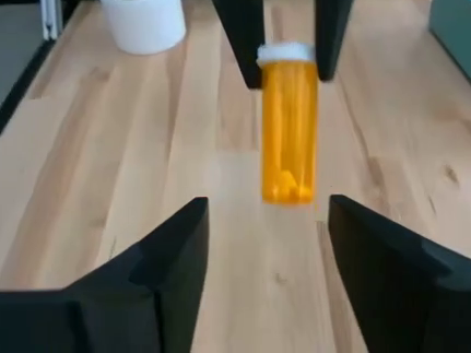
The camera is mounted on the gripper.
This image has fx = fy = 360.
From the wrist cam's viewpoint, getting the tool on the small orange medicine bottle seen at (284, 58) means going up.
